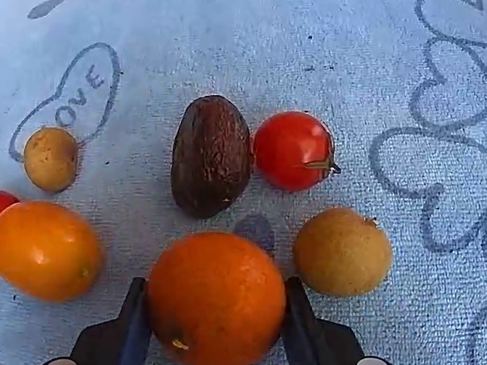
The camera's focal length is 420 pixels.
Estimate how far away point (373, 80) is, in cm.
16.4
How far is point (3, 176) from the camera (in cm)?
19.1
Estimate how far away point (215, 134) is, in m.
0.129
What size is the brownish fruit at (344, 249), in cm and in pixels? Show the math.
Real span ≈ 2.5 cm
Opposite edges: (318, 292), (365, 218)
Span in the image = √((365 - 318)² + (292 - 218)²) = 88 px
